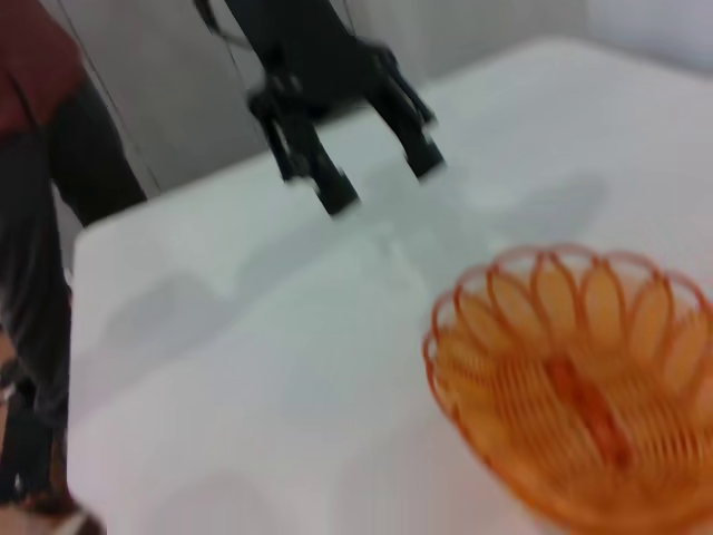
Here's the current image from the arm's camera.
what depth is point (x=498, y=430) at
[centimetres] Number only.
33.8
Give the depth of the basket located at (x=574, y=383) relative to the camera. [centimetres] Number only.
35.4
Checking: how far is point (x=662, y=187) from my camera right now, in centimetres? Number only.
52.0
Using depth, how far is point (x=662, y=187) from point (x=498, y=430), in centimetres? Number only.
28.1
